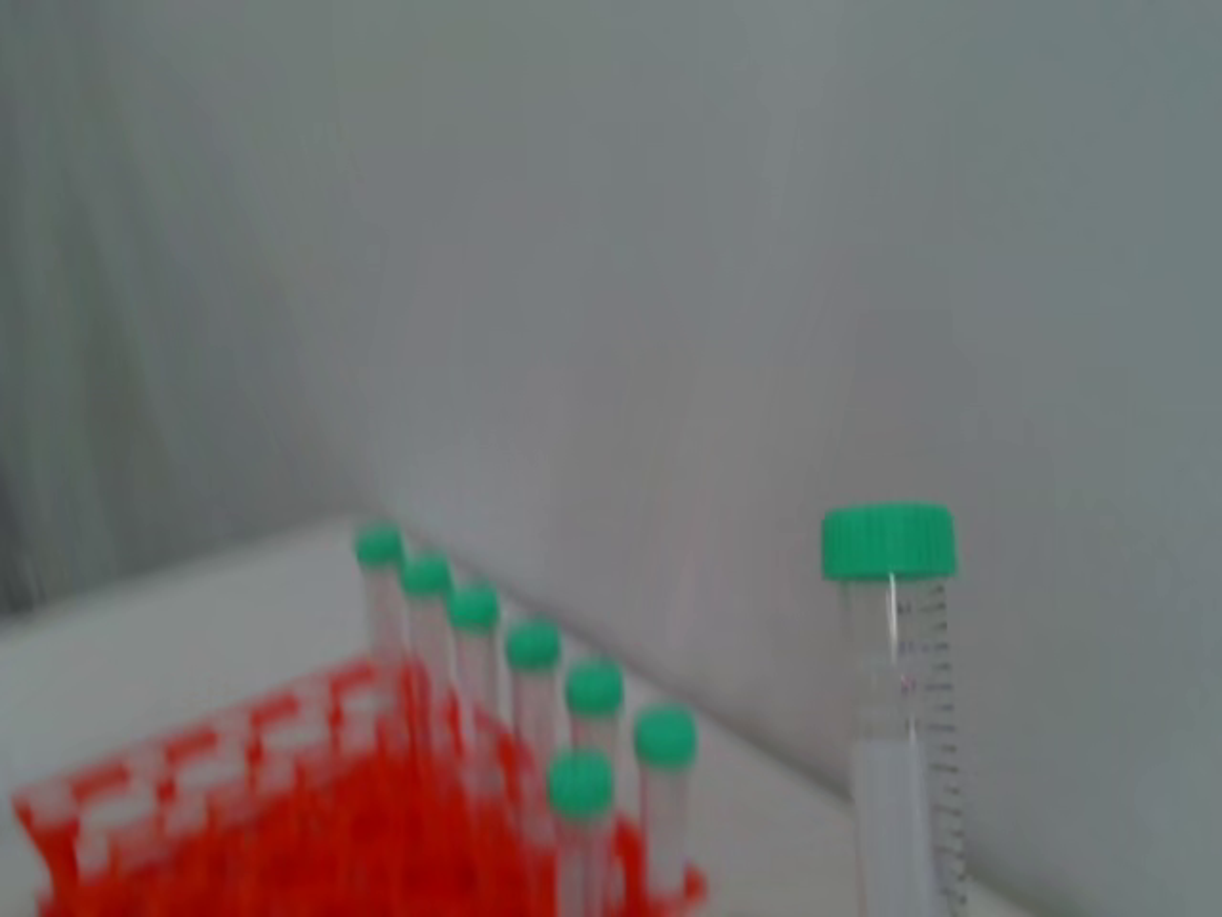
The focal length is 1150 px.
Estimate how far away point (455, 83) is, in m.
0.577
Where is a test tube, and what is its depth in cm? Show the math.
Pixel: (579, 774)
Opposite edges: (558, 832), (610, 832)
Size in the image = 610 − 558 = 52 px
Real size ≈ 1.6 cm
Distance from the camera = focal length × real size / size in the image = 1150 × 1.6 / 52 = 35.4 cm
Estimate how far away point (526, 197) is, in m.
0.569
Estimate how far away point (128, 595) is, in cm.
68.9
